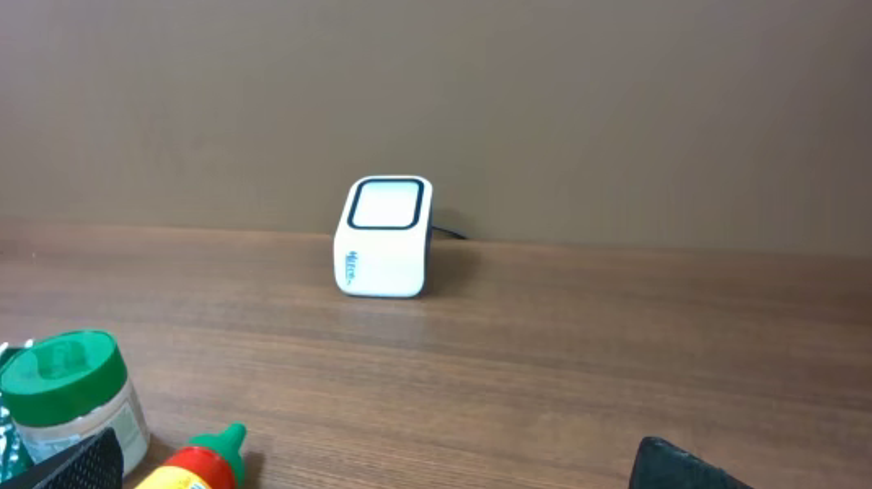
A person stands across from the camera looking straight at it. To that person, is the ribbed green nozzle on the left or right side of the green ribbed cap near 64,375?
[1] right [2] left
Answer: 2
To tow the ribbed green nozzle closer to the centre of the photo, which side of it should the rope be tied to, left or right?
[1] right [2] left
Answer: 1
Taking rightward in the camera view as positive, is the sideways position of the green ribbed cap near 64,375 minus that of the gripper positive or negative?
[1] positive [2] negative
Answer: 2
